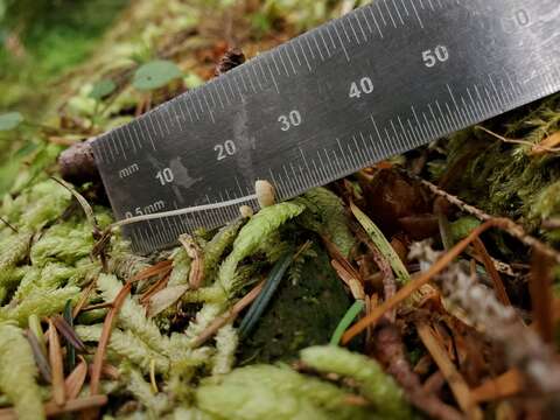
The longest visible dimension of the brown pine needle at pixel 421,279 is 2.3 cm.
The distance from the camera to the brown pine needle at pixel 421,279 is 8.4 cm.
